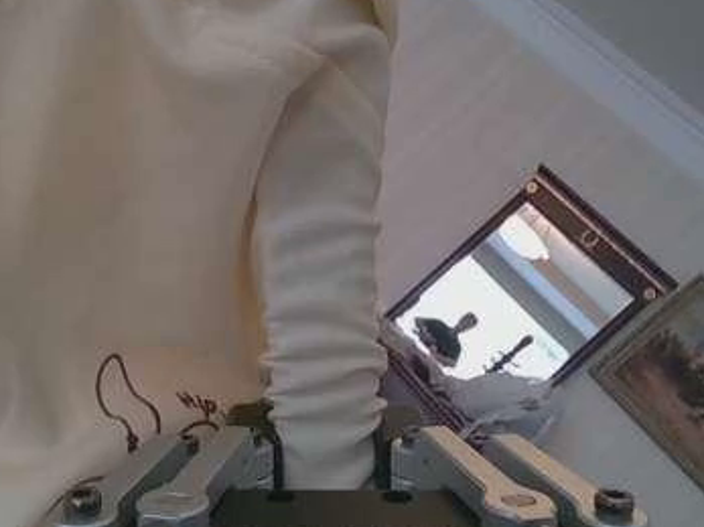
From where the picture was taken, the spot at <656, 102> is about 3.57 metres away.
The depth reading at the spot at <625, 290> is 3.37 metres.
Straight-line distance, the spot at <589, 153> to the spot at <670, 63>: 0.49 metres.
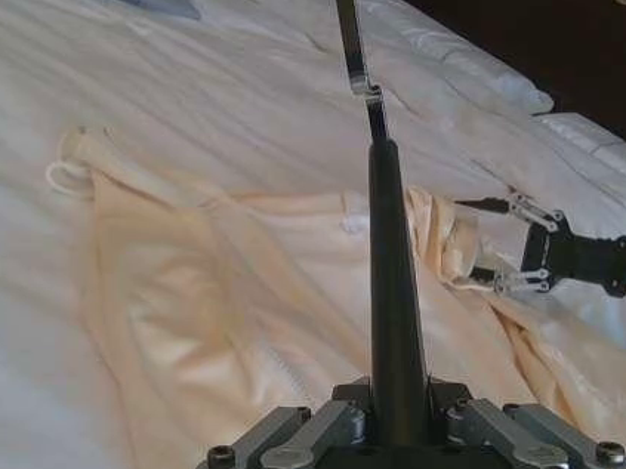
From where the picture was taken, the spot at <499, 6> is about 2.13 metres away.
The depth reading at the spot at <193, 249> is 0.46 metres.
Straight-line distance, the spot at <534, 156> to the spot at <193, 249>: 0.86 metres.
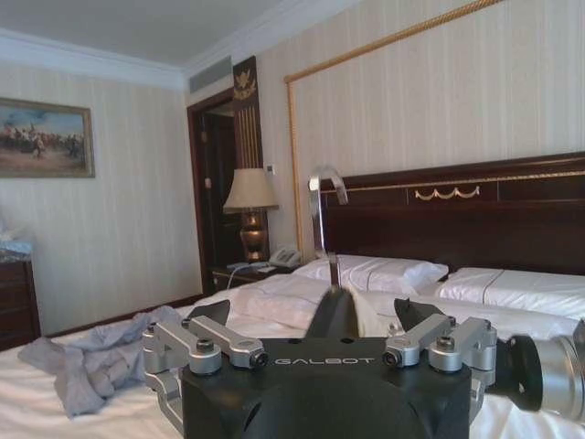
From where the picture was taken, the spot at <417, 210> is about 2.07 metres away.
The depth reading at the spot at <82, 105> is 3.12 metres.
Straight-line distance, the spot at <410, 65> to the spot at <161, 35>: 2.12 metres.
